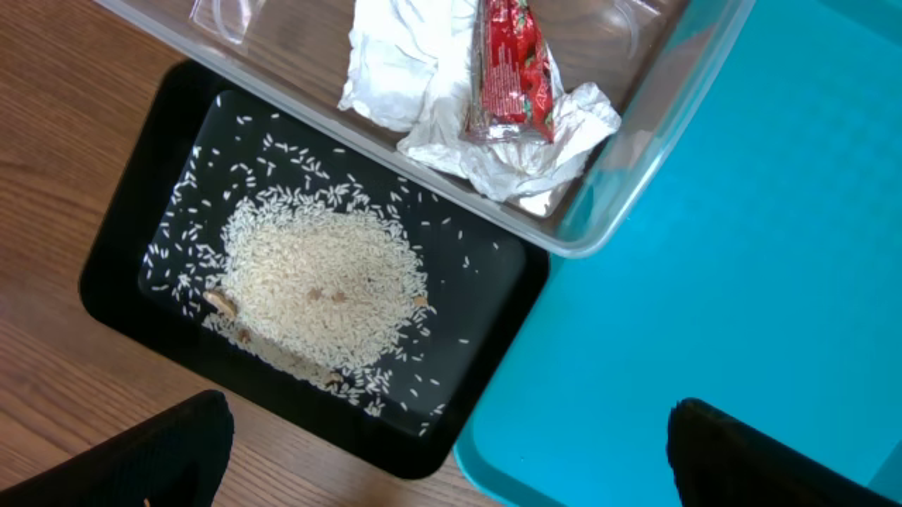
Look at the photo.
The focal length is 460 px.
Q1. left or right for the black tray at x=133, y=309
A1. left

Q2. the red wrapper less than 4.7 inches from the end effector fingertips
Return a boolean.
A2. false

Q3. How far ahead of your fingertips is the black tray, counting only the way the gripper faces?
A3. around 8.0 inches

